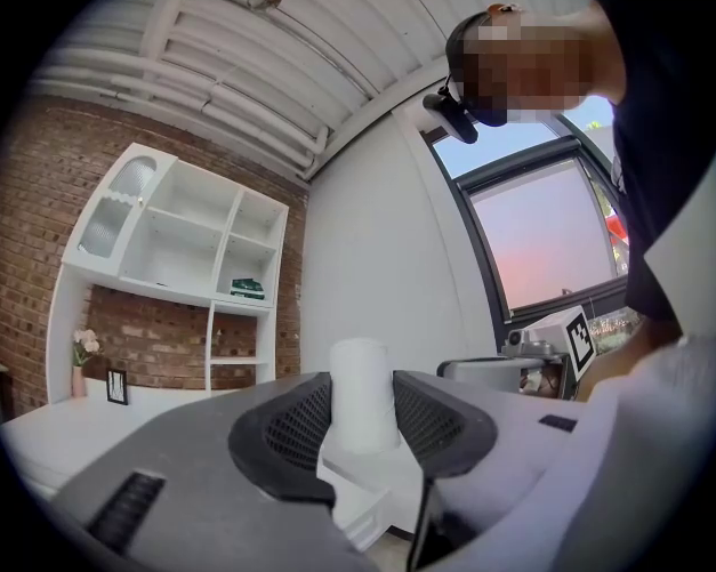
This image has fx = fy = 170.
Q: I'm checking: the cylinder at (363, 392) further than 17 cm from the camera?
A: no
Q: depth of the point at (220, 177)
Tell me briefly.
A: The depth of the point at (220, 177) is 72.0 cm.
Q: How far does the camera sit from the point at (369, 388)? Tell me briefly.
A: From the viewpoint of this photo, the point at (369, 388) is 9.8 cm away.
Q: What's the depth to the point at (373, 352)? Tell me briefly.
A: The depth of the point at (373, 352) is 10.9 cm.
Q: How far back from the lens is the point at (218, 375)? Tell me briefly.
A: In this image, the depth of the point at (218, 375) is roughly 76.2 cm.
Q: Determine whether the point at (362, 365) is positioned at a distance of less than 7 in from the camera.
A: yes
